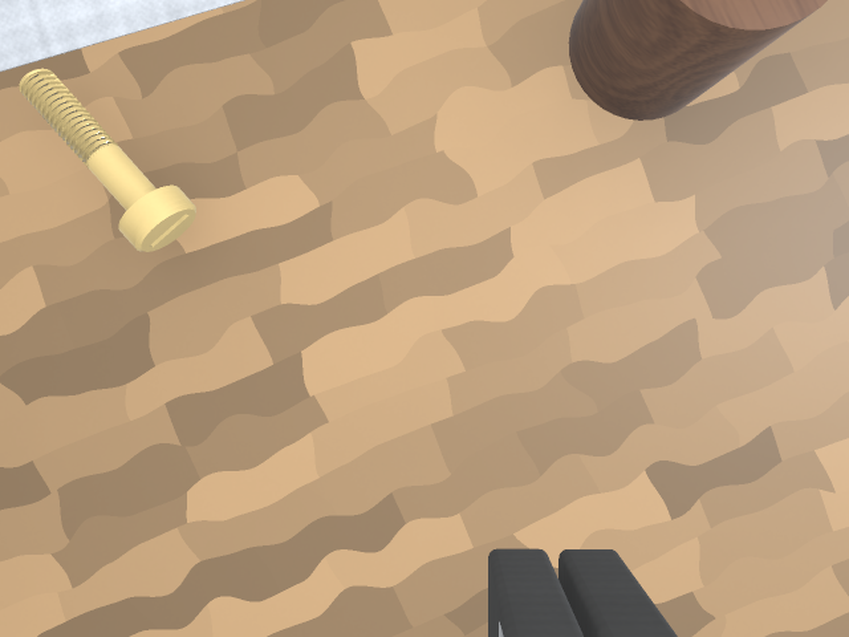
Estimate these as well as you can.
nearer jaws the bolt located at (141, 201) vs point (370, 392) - Point (370, 392).
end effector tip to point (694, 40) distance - 0.097 meters.
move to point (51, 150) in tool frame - 0.104 meters to the left, 0.084 meters up and 0.044 meters forward.
